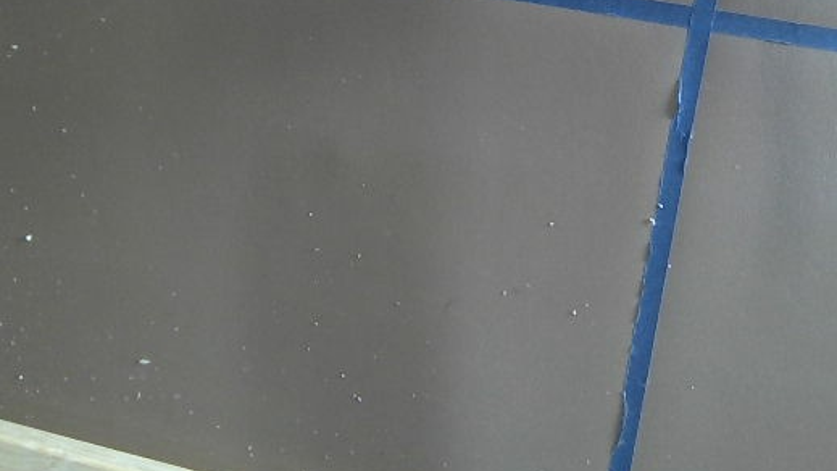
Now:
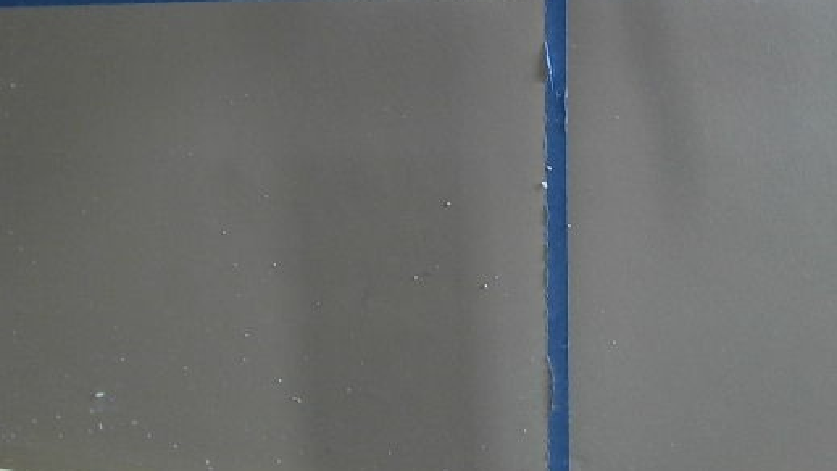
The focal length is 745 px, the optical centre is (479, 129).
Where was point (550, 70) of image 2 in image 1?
[680, 107]
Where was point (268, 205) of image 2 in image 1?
[363, 194]
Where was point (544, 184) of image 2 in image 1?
[652, 221]
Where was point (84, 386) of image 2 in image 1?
[128, 350]
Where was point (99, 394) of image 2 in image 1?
[143, 361]
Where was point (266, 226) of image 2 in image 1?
[357, 216]
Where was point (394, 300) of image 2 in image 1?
[477, 312]
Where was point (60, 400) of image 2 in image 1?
[98, 362]
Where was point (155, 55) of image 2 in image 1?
[268, 17]
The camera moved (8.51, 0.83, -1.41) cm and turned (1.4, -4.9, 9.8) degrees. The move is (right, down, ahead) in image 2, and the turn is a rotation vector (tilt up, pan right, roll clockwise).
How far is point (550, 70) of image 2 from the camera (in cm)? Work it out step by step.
Match in image 1: (680, 107)
Lens distortion: small
Without the rotation = (680, 107) rotated by (-1.4, 4.9, -9.8) degrees = (744, 84)
Parallax in x = 744 - 550 = 194 px
Pixels from centre = 744 - 479 = 265 px
Depth = (focal length × move right - pixels from centre × move ahead) / parallax = (745 × 8.51 - 265 × (-1.41)) / 194 = (6339.95 - (-373.65)) / 194 = 6713.6 / 194 = 34.6 cm
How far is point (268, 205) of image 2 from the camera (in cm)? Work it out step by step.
Match in image 1: (363, 194)
Lens distortion: small
Without the rotation = (363, 194) rotated by (-1.4, 4.9, -9.8) degrees = (441, 225)
Parallax in x = 441 - 268 = 173 px
Pixels from centre = 441 - 479 = -38 px
Depth = (focal length × move right - pixels from centre × move ahead) / parallax = (745 × 8.51 - (-38) × (-1.41)) / 173 = (6339.95 - 53.58) / 173 = 6286.37 / 173 = 36.3 cm
